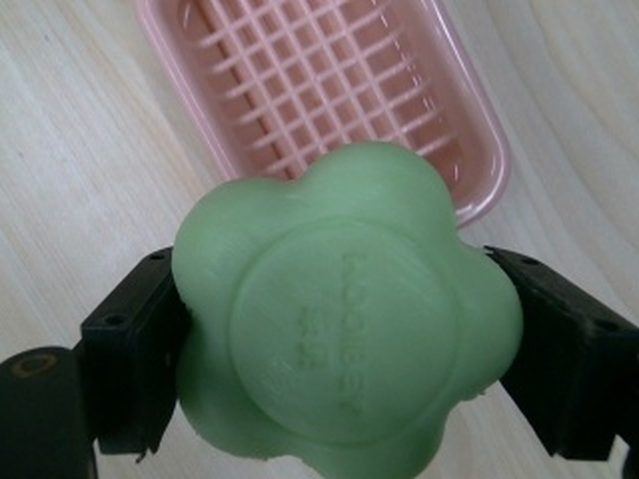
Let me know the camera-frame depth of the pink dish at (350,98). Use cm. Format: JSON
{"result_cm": 15.5}
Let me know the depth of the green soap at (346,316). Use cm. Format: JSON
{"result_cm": 6.6}
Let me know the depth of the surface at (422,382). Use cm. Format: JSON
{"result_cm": 6.7}
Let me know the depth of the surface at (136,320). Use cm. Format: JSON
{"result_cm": 6.5}
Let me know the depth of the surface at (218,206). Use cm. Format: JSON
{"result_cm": 7.1}
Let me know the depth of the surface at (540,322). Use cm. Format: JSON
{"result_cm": 7.8}
